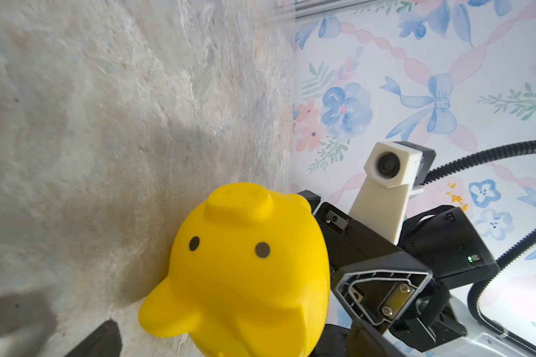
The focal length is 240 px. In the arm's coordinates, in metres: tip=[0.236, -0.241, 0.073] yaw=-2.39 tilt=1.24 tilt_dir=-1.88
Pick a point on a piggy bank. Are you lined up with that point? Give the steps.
Piggy bank: pixel (242, 292)
Where the gripper would land if lowered straight down: (162, 313)
Offset right in the image ≈ 0.010 m
Offset up in the image ≈ 0.010 m
Image right, in the arm's axes = (cos(yaw), sin(yaw)) = (cos(-2.39), sin(-2.39)) = (-0.731, -0.683)
Image up, in the arm's axes = (-sin(yaw), cos(yaw)) = (0.683, -0.731)
Move = offset right * image right + offset up * image up = 0.010 * (-0.731, -0.683) + 0.010 * (0.683, -0.731) = (0.000, -0.014) m
New position = tip + move = (0.236, -0.241) + (0.000, -0.014) = (0.236, -0.255) m
Length of the move = sqrt(0.000^2 + (-0.014)^2) = 0.014 m
Lined up (within 0.02 m)? 0.014 < 0.02, so yes
